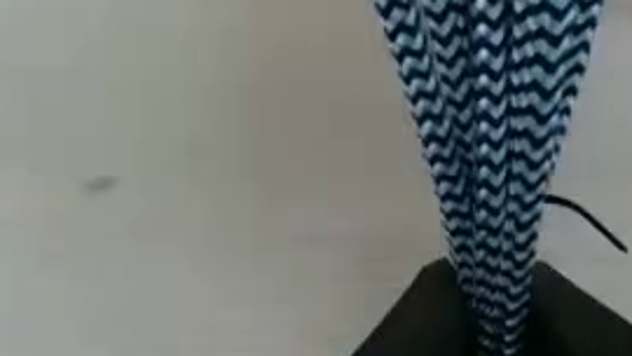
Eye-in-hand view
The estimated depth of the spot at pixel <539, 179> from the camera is 79 mm.
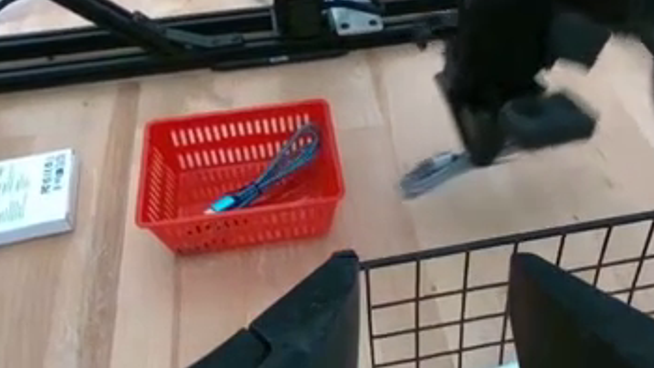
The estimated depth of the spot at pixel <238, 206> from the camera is 507 mm.
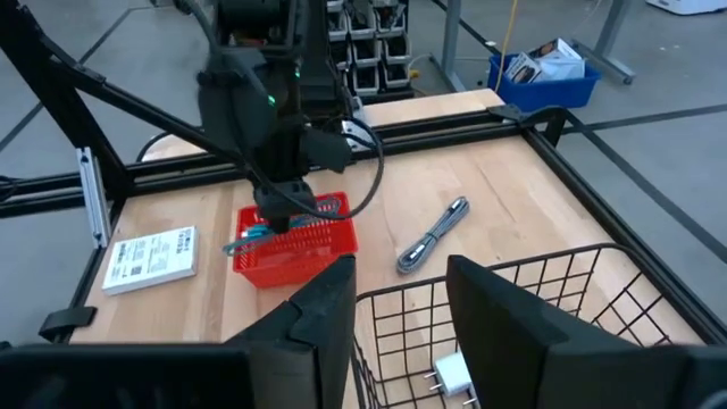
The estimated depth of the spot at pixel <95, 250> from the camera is 546 mm.
